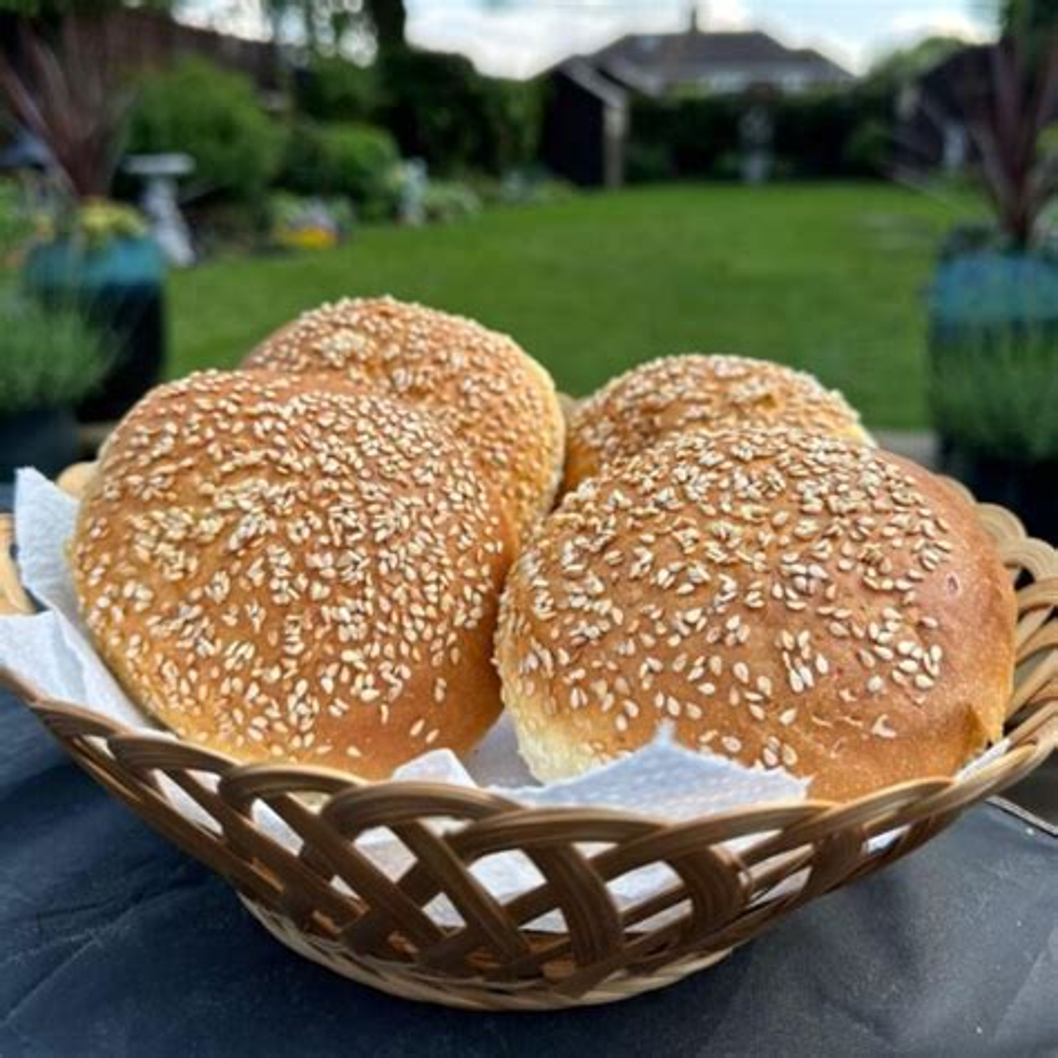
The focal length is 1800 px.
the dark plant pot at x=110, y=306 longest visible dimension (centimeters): 42
